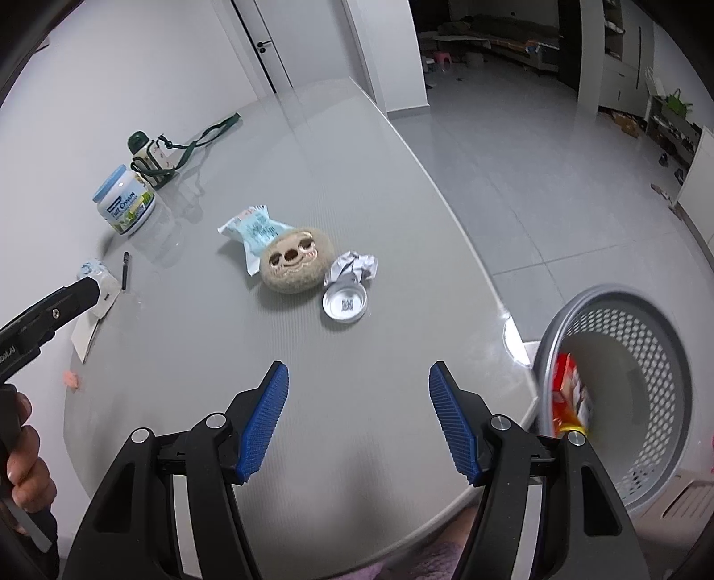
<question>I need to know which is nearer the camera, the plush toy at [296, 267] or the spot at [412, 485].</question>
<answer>The spot at [412, 485].</answer>
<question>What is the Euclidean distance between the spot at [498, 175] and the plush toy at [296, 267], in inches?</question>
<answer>61.2 inches.</answer>
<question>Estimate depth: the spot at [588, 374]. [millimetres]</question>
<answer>311 millimetres.</answer>
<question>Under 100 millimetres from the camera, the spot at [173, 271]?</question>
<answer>No.</answer>
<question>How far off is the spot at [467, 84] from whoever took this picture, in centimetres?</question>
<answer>214.9 centimetres.</answer>
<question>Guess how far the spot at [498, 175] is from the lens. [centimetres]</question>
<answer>131.5 centimetres.</answer>
